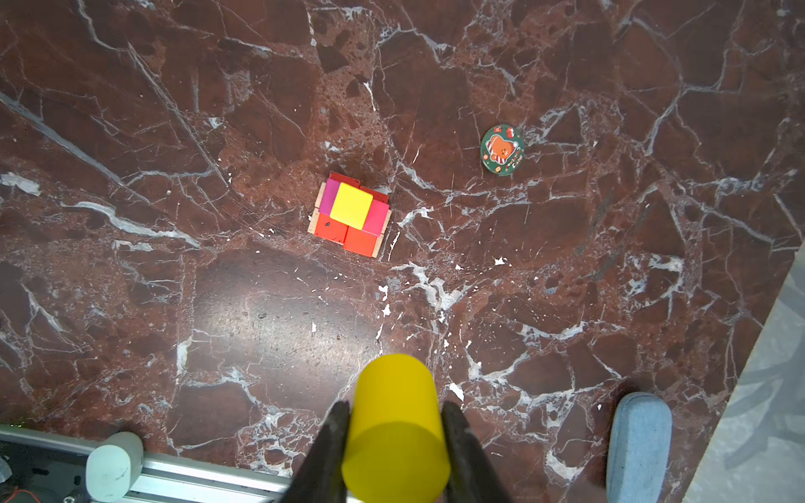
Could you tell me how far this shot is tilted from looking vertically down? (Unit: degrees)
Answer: 12
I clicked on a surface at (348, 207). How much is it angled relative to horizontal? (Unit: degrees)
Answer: 1
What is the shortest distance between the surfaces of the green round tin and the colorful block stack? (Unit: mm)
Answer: 112
